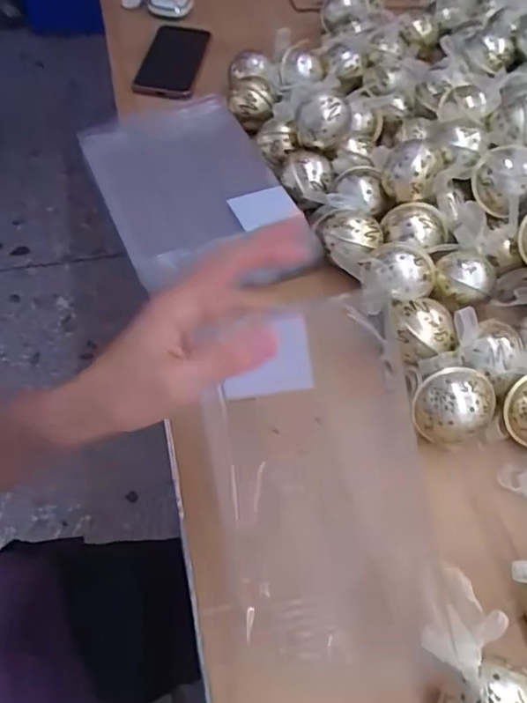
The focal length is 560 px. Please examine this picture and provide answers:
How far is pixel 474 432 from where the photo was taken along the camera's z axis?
40.2 cm

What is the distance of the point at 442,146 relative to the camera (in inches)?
19.86

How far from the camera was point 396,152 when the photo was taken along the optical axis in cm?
49.1

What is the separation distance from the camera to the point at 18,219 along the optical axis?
1.620 m

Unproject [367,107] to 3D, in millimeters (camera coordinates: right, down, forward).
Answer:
(109, -256, 585)

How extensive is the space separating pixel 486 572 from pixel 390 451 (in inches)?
3.98

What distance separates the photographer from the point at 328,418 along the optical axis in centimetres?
43.2

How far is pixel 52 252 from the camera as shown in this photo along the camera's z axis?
1.563 m

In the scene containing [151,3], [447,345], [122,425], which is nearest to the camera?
[122,425]

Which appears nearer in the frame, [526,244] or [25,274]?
[526,244]

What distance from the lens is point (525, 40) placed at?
599 mm

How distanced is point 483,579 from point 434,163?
1.098ft

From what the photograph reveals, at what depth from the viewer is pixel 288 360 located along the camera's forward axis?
311mm

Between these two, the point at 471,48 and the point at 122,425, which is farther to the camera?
the point at 471,48

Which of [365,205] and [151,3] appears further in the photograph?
[151,3]

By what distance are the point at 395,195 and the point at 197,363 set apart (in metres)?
0.304

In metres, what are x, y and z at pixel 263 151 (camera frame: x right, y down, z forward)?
(0.000, -0.205, 0.575)

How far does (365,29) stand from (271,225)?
1.197 feet

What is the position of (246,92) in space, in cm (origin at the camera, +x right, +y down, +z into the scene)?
(-1.8, -27.5, 59.4)

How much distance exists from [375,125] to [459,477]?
0.382m

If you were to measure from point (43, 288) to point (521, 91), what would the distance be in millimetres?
1302

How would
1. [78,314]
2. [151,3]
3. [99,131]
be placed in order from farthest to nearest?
[78,314] → [151,3] → [99,131]

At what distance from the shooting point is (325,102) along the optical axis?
508mm
